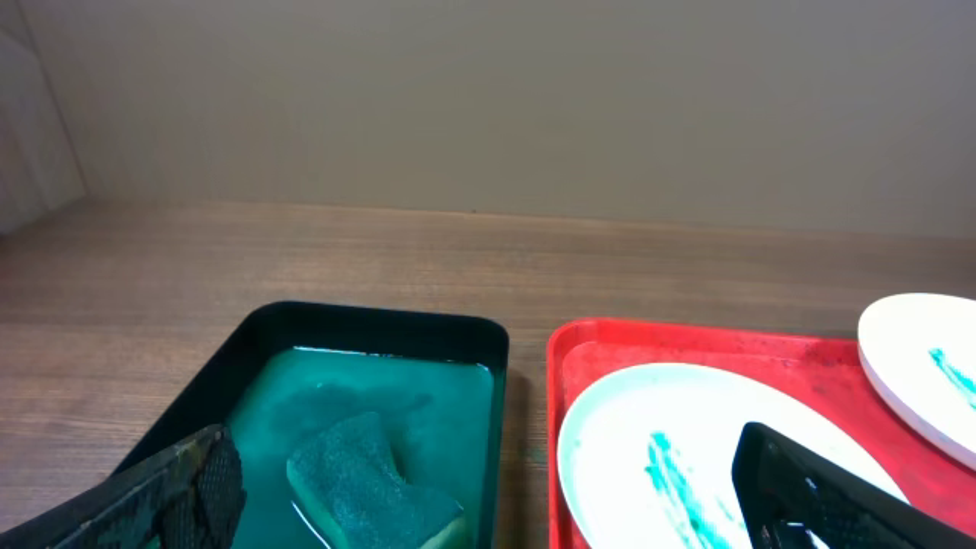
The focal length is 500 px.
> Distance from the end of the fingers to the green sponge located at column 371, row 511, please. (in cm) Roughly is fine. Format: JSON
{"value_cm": 17}
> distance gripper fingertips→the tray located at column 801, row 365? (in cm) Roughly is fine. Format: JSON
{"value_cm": 38}
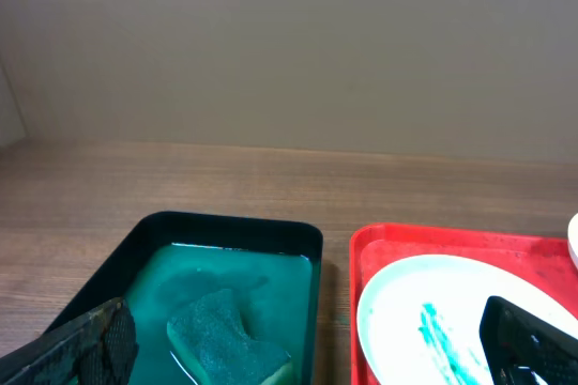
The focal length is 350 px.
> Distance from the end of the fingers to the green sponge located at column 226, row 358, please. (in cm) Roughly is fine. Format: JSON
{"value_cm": 17}
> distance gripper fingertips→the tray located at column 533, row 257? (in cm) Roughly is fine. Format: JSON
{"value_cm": 38}
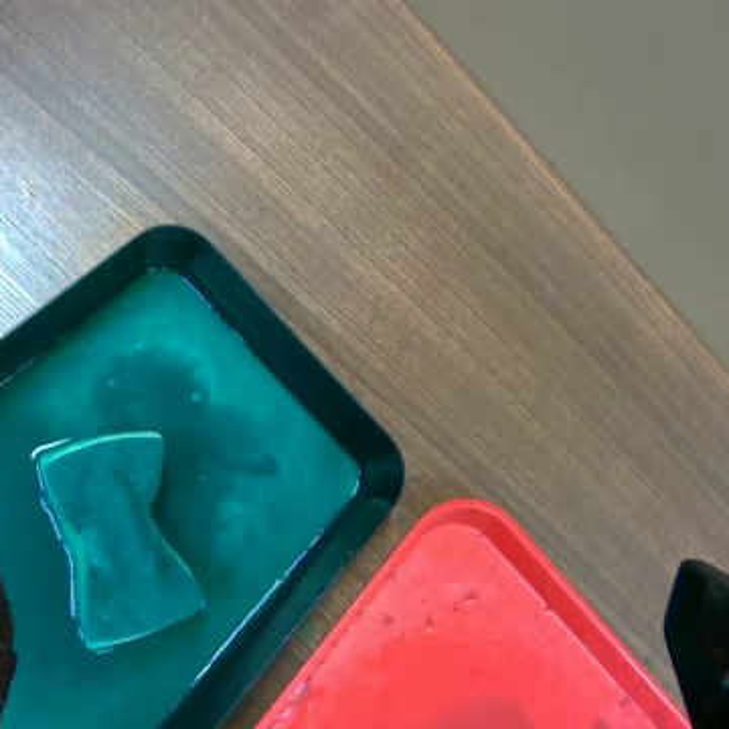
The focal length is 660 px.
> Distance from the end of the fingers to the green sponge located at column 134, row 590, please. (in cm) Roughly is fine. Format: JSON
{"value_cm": 23}
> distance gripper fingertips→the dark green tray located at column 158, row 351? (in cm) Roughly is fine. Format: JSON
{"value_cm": 27}
